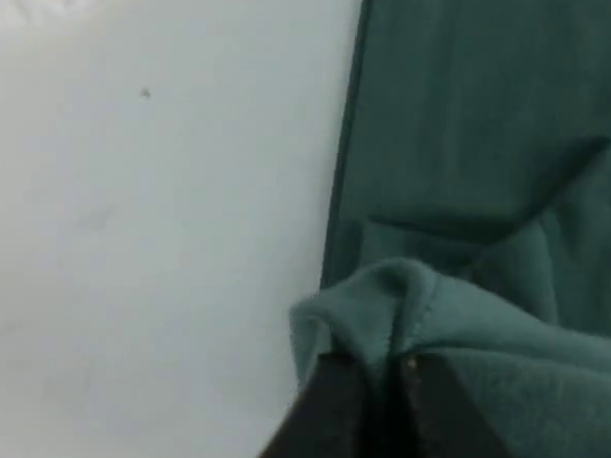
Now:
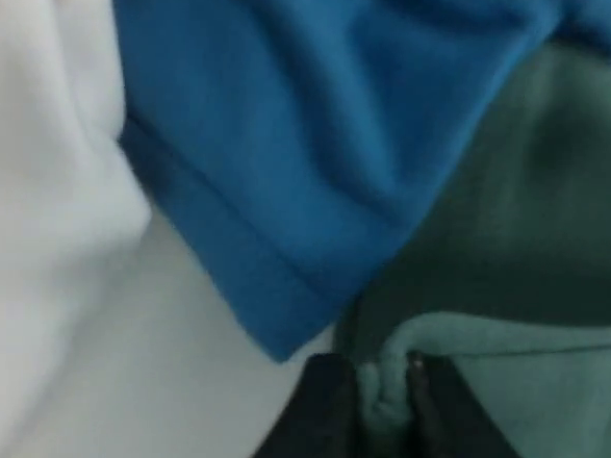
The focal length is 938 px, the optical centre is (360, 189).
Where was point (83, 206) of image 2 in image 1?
out of view
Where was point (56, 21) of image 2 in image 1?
out of view
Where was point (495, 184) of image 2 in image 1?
out of view
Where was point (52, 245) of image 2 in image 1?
out of view
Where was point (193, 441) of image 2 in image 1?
out of view
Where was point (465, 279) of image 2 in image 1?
out of view
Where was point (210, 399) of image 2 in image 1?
out of view
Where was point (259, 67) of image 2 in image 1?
out of view
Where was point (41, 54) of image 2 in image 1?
out of view
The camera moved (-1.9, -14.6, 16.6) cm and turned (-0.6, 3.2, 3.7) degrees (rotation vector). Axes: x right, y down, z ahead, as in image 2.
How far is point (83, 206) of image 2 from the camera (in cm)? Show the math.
In image 1: out of view, so can't triangulate
Depth: about 13.9 cm
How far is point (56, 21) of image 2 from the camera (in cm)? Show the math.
In image 1: out of view, so can't triangulate
Depth: about 12.3 cm
